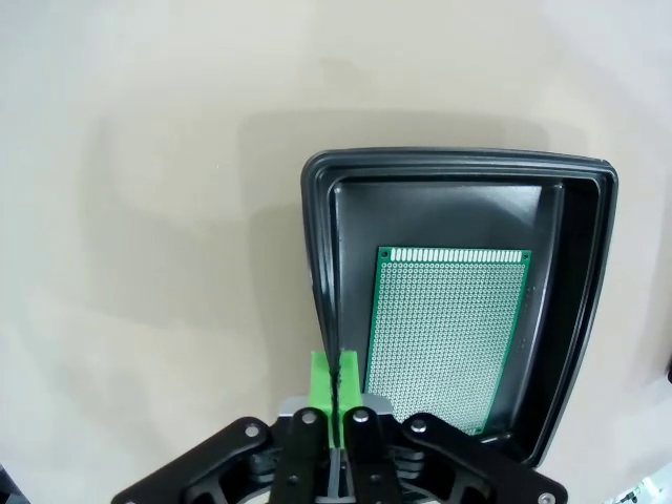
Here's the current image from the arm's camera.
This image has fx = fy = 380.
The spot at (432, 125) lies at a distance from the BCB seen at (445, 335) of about 9.6 cm.
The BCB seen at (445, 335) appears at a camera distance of 17.2 cm.
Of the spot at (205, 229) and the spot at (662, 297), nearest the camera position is the spot at (205, 229).
